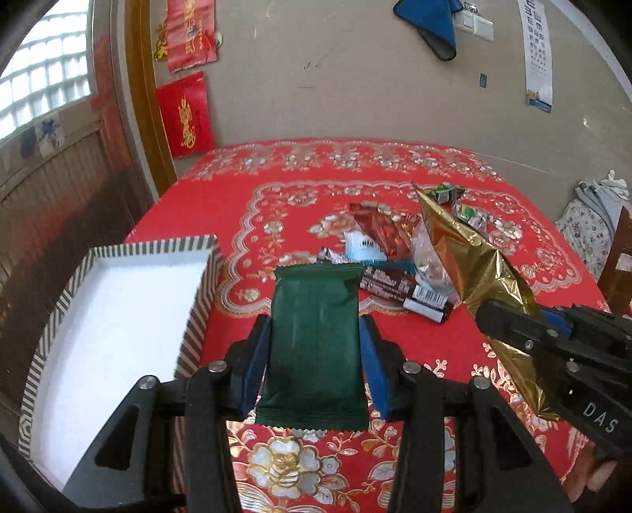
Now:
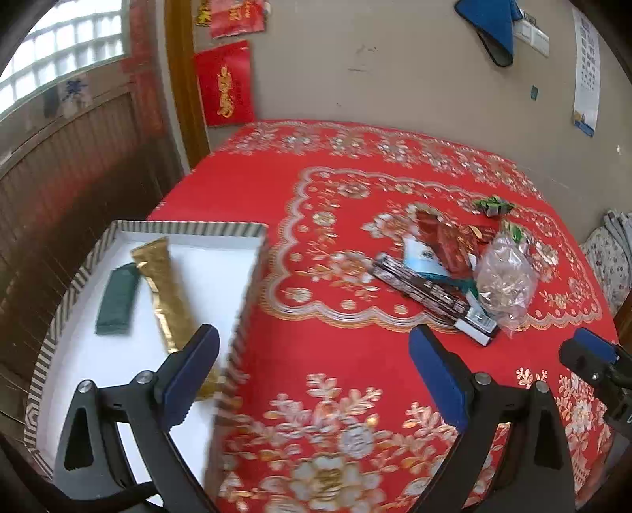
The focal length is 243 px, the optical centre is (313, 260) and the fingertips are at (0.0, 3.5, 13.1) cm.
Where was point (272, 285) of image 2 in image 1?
[226, 289]
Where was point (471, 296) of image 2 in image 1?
[418, 275]
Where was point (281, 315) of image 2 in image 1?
[234, 314]
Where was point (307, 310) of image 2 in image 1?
[257, 307]
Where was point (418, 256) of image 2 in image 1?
[359, 246]
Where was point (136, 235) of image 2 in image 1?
[110, 260]
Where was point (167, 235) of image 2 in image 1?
[136, 257]
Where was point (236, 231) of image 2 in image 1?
[192, 245]
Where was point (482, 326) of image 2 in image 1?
[432, 302]
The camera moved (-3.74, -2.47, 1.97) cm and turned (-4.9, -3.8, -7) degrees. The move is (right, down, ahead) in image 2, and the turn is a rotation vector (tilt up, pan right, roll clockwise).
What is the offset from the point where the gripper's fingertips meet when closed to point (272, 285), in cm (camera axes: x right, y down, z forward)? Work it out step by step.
In image 1: (226, 289)
Lens distortion: too large to triangulate
Estimated depth: about 22.9 cm
Right of the camera = (x - centre x) * depth / focal length = (272 - 313) * 22.9 / 243 = -3.9 cm
Down from the camera = (y - centre y) * depth / focal length = (285 - 260) * 22.9 / 243 = 2.4 cm
Offset = (right, down, depth) - fingertips = (-3.9, 2.4, 22.9) - (0.0, 3.5, 13.1) = (-3.9, -1.1, 9.8) cm
Is that point where the fingertips would close? no
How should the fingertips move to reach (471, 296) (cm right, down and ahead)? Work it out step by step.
In image 1: (418, 275)
Lens distortion: too large to triangulate
Estimated depth: about 20.3 cm
Right of the camera: about 15.8 cm
Down from the camera: about 3.5 cm
Offset = (right, down, depth) - fingertips = (15.8, 3.5, 20.3) - (0.0, 3.5, 13.1) = (15.8, 0.0, 7.2) cm
Is that point where the fingertips would close? no
